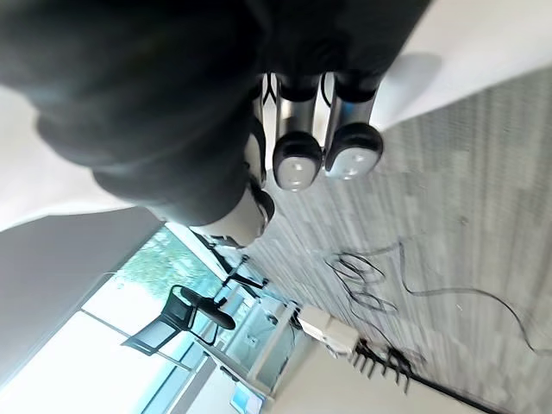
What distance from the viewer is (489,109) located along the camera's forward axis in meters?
0.66

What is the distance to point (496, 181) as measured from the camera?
0.78m

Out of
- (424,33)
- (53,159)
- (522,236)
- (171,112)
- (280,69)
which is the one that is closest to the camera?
(171,112)

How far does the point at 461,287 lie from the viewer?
121.0 centimetres

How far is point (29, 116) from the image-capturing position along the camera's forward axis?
0.859 ft

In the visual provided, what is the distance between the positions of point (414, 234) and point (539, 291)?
1.565 ft

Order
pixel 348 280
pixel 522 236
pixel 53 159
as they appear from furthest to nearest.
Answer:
pixel 348 280, pixel 522 236, pixel 53 159

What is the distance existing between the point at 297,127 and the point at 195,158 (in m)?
0.06

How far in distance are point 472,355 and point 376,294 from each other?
2.064 feet

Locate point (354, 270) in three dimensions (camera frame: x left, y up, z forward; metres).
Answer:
(-0.554, -0.343, 1.679)

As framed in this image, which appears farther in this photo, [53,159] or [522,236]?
[522,236]

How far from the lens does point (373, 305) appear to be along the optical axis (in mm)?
1884

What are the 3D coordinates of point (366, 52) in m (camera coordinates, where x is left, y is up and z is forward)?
(-0.027, 0.045, 0.071)

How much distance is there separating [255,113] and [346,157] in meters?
0.04

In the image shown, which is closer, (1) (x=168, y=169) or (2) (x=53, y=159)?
(1) (x=168, y=169)

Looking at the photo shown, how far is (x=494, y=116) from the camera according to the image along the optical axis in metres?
0.66

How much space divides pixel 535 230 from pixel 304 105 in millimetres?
1088

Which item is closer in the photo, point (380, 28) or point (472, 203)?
point (380, 28)

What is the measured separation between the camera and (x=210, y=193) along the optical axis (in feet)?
0.25

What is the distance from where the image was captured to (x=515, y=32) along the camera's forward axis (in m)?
0.15

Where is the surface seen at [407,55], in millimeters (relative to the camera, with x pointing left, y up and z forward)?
(-101, 118, 189)

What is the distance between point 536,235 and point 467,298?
537mm

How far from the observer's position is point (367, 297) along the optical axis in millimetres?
1839
